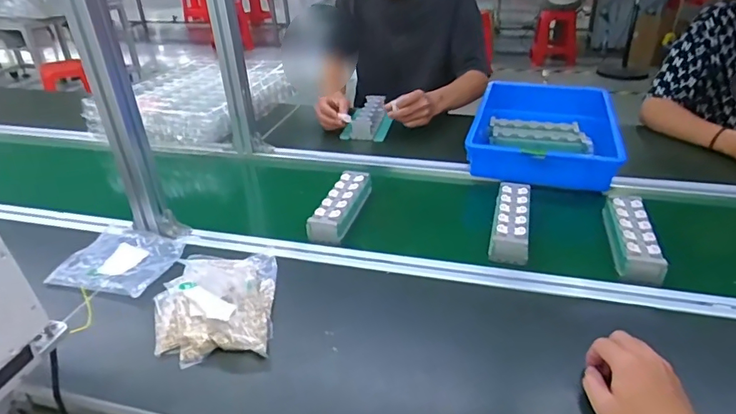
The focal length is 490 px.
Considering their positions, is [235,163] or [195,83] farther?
[195,83]

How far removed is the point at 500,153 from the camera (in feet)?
3.17

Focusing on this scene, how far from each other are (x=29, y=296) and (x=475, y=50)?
53.54 inches

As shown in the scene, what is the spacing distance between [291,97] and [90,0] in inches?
36.71

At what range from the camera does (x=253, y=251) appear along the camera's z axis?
80.4cm

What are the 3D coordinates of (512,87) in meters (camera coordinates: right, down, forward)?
(0.400, -0.332, 1.346)

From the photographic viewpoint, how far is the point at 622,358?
1.674 feet

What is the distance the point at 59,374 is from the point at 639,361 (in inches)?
26.35

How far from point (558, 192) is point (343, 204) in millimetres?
450

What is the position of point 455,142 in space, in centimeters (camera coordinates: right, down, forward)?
(22.2, -16.6, 123.8)

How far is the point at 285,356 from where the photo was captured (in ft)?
2.02

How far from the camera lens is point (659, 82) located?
4.475 ft

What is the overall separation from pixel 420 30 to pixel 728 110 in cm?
94.1

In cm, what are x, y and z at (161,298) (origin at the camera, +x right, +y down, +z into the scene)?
(-27.8, 12.4, 65.9)

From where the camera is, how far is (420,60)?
1.57 meters

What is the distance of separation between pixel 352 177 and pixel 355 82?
2.622 ft

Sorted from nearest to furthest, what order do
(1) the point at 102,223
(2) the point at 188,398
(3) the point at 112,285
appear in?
(2) the point at 188,398 → (3) the point at 112,285 → (1) the point at 102,223

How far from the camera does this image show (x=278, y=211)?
1.22 m

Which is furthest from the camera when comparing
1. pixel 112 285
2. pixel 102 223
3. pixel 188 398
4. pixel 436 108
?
pixel 436 108

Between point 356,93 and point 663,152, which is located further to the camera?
point 356,93

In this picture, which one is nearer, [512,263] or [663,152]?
[512,263]

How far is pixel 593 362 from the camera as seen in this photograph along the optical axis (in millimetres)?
558

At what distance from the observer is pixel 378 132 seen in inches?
49.41
